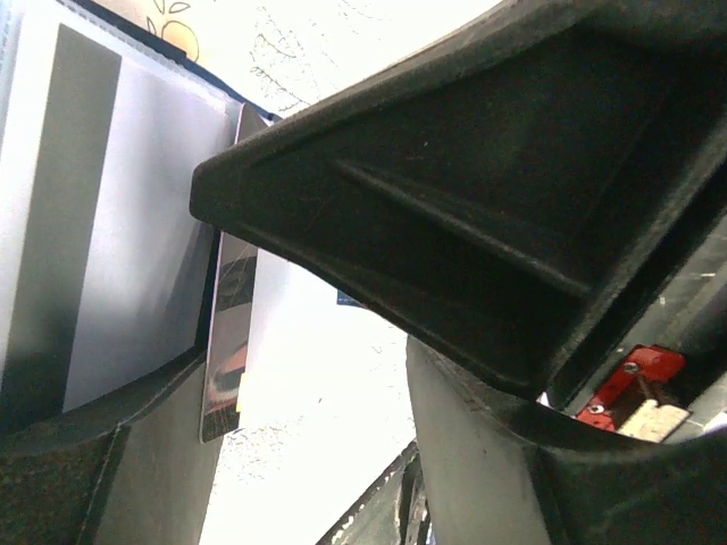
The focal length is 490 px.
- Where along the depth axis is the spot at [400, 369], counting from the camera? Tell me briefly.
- About 31.1 centimetres from the camera.
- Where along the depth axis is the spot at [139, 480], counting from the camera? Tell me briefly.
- About 8.3 centimetres from the camera.
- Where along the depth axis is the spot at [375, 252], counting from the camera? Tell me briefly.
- About 9.5 centimetres from the camera.
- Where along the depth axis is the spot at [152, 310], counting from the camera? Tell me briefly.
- About 11.2 centimetres from the camera.
